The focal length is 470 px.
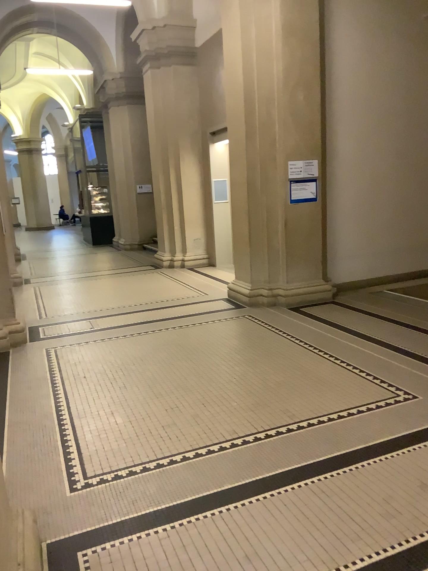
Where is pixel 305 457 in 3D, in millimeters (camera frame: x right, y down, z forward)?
(519, 999, 2660)

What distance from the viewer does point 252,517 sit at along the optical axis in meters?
2.20

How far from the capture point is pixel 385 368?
12.6 feet

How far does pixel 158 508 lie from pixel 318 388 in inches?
66.0

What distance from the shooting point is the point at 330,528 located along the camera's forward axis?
210 cm

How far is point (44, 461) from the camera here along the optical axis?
8.94 ft

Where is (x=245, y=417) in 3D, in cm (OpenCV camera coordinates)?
(22, 93, 319)

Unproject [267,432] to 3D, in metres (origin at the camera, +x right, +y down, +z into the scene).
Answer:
(0.34, 0.96, 2.95)

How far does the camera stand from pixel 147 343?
4.84 m

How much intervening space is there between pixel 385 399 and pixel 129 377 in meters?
2.02

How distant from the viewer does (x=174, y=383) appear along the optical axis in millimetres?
3809

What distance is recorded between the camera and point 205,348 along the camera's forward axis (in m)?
4.62

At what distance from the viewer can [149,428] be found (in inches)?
121

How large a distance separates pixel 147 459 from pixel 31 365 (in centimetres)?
210

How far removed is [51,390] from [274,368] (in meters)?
1.83

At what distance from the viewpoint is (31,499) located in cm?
239

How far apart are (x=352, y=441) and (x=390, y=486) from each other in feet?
1.42
